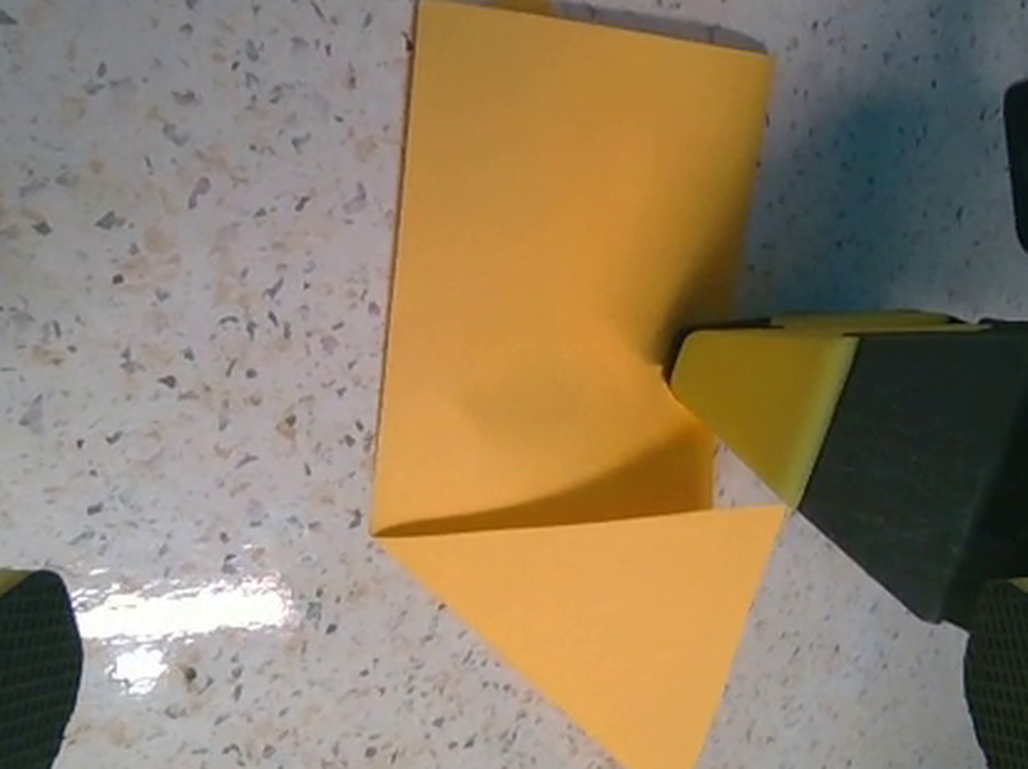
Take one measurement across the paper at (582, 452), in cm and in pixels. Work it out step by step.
Physical size ≈ 15.3 cm
Edge pixels: (559, 701), (622, 30)
Apparent size = √((622 − 559)² + (701 − 30)²) = 674 px
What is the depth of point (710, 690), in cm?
26.9
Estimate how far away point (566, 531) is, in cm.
21.5
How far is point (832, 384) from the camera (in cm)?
18.6
